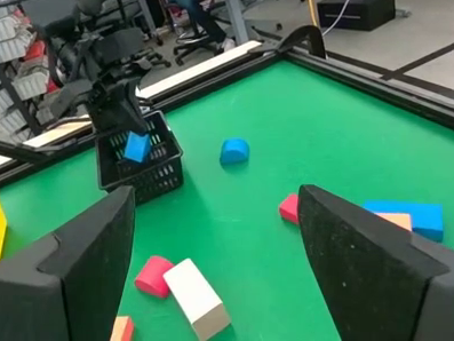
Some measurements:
- Does a tool sliding straight from the small red block located at (150,283) to the blue bar block located at (427,227) move toward the image's left edge?
= no
- Which way would a fan aimed from the small red block located at (150,283) at the blue bar block located at (427,227) push the air, left or right as seen by the camera?
= right
